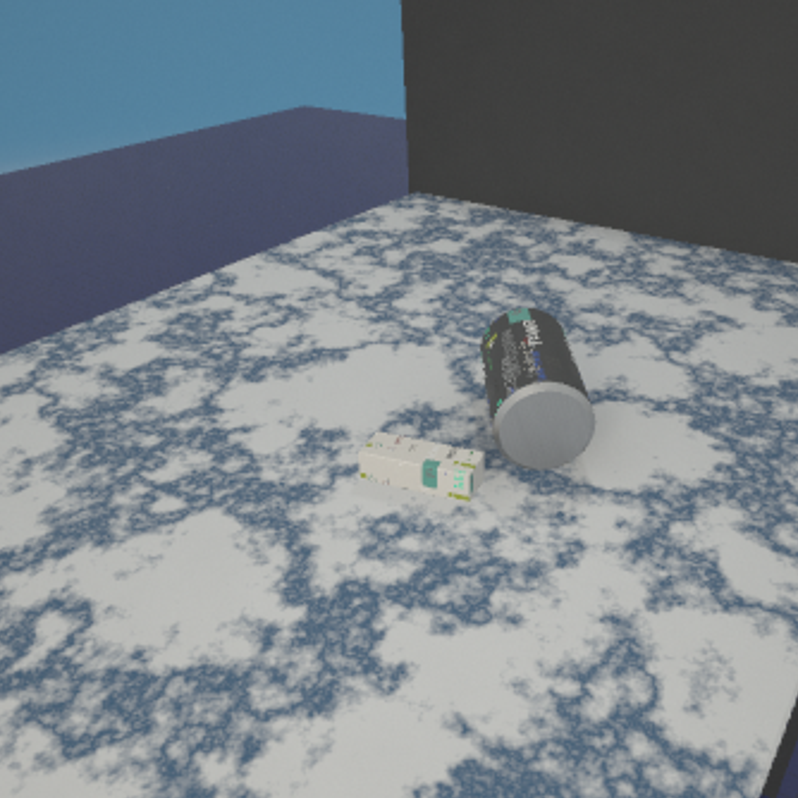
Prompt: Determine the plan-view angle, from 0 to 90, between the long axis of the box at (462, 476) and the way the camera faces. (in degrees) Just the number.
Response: 64

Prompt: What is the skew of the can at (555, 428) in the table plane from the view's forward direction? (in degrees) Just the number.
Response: 3

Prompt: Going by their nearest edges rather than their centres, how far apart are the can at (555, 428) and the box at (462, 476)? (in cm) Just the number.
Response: 1.1

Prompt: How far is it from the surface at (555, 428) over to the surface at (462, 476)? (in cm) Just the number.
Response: 6.8

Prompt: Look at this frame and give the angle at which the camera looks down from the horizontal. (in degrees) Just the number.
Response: 30

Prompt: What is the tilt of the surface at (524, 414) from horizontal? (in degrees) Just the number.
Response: 89

